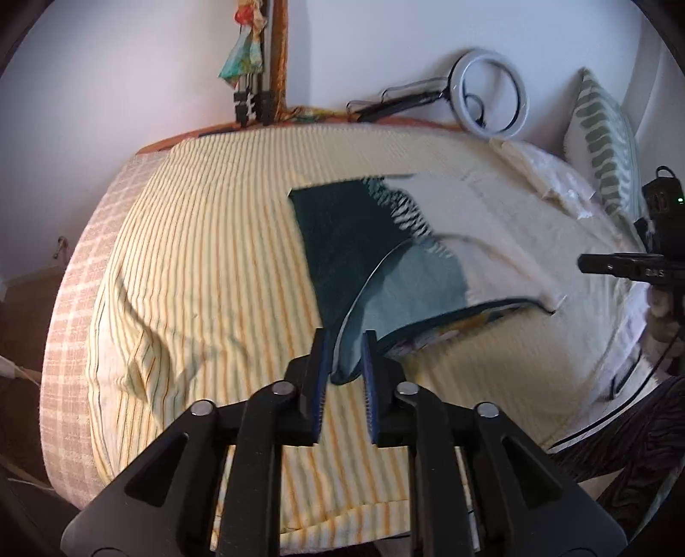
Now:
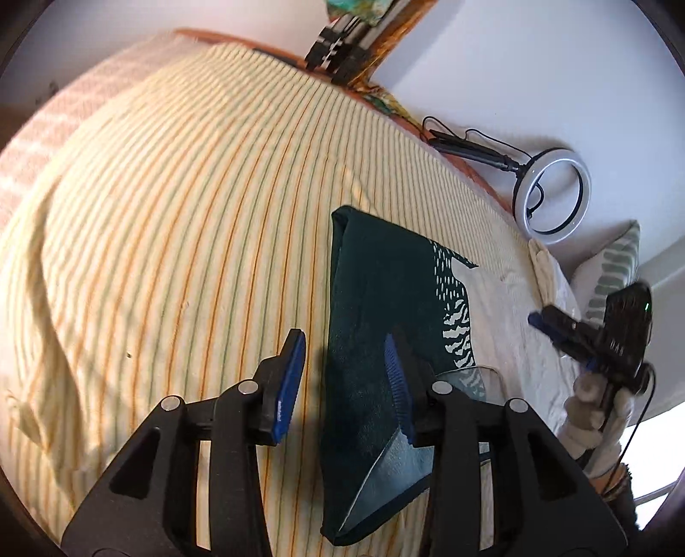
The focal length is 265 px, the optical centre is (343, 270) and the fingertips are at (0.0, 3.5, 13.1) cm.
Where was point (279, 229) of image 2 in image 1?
[260, 223]
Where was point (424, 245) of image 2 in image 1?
[358, 183]
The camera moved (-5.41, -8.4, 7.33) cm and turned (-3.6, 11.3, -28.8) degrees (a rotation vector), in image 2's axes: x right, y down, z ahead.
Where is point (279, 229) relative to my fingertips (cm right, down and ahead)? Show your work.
Match in image 1: (260, 223)
Lens distortion: small
With the camera's turn undone = (260, 223) rotated by (3.6, -11.3, 28.8) degrees = (240, 151)
Shift in y = 151 - 229 = -78 px
Pixels from centre = 151 - 270 = -119 px
Depth = (focal length * move down - pixels from centre * move ahead) / shift = (265 * (-8.4) - (-119) * 7.33) / (-78) = (-2226 - (-872.27)) / (-78) = -1353.73 / (-78) = 17.4 cm
Right of the camera = (x - centre x) * depth / focal length = (279 - 343) * 17.4 / 265 = -4.2 cm
Down from the camera = (y - centre y) * depth / focal length = (229 - 270) * 17.4 / 265 = -2.7 cm
From the fingertips = (right, down, depth) - fingertips = (-4.2, -2.7, 17.4) - (0.0, 3.5, 13.1) = (-4.2, -6.2, 4.3) cm
If I closed now, would that point be between the fingertips? no
